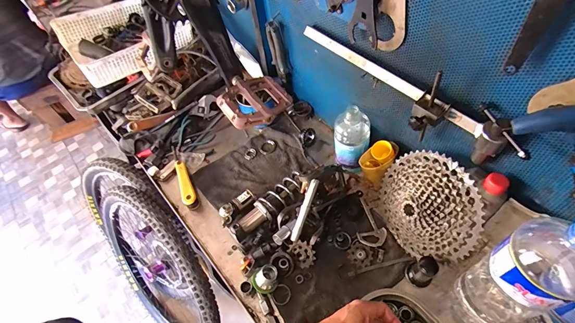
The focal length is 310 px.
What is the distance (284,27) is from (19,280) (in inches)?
79.43

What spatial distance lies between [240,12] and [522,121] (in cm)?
65.8

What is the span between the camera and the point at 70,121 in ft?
6.978

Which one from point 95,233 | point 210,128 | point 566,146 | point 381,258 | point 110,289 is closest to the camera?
point 566,146

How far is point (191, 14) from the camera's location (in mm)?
448

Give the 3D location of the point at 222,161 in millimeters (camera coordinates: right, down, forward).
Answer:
(-164, -1, 785)

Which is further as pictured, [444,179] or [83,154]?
[83,154]

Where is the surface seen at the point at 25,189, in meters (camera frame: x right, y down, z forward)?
(-1.633, 0.177, 1.949)

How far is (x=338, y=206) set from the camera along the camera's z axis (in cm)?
66.5

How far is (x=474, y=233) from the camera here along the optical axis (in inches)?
19.23

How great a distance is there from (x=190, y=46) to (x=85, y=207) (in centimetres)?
136.9

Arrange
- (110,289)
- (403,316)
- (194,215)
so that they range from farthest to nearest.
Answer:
(110,289) → (194,215) → (403,316)

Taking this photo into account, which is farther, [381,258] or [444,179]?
[381,258]

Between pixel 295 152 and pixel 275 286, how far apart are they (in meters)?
0.327

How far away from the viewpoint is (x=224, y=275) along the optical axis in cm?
61.1

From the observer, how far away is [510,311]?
0.494 m

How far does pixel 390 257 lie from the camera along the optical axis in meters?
0.596

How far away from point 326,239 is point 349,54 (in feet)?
1.162

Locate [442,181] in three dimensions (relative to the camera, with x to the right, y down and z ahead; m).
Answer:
(0.257, 0.033, 0.517)

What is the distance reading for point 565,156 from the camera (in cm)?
40.4

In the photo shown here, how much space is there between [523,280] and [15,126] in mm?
2880

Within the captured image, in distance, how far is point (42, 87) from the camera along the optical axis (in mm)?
1801
